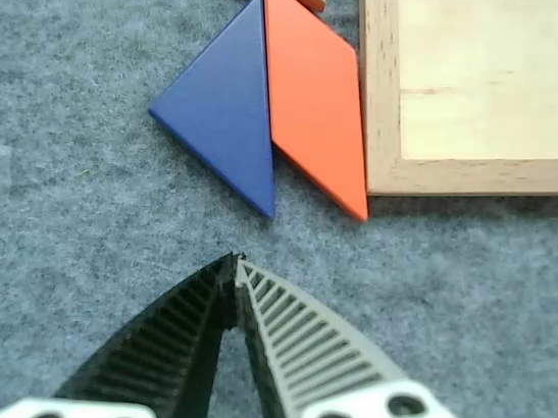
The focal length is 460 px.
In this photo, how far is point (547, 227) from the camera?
135 millimetres

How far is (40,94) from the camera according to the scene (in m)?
0.135

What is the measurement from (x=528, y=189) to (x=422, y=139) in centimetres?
3.1

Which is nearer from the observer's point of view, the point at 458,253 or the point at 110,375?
the point at 110,375

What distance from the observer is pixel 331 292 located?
0.433ft

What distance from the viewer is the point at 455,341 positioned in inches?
5.18

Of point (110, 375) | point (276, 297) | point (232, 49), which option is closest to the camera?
point (110, 375)

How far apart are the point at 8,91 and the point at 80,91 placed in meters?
0.021

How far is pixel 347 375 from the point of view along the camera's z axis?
0.271ft

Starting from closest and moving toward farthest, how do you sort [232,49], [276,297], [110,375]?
[110,375] → [276,297] → [232,49]

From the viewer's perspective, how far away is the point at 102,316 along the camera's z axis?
0.132m

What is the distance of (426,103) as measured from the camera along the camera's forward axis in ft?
0.438

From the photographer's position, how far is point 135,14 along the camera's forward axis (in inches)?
5.40

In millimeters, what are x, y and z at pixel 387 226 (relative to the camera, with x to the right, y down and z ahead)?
(31, 5, 134)

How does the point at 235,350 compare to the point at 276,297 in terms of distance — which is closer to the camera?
the point at 276,297

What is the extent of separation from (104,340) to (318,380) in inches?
3.01

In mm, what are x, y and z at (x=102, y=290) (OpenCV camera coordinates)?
(-51, 23, 132)

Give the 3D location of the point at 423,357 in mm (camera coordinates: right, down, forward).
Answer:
(40, 41, 131)

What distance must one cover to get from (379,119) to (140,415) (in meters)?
0.095

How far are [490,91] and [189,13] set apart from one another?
91mm

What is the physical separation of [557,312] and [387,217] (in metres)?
0.054

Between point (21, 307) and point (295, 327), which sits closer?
point (295, 327)

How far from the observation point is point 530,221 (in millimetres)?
135
